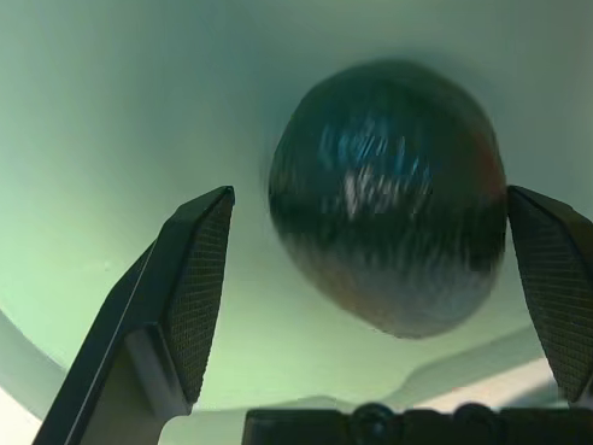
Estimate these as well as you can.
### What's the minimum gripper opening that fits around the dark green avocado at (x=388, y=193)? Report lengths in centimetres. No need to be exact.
6 cm.

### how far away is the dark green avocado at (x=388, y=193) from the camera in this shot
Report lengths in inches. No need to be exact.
4 in.

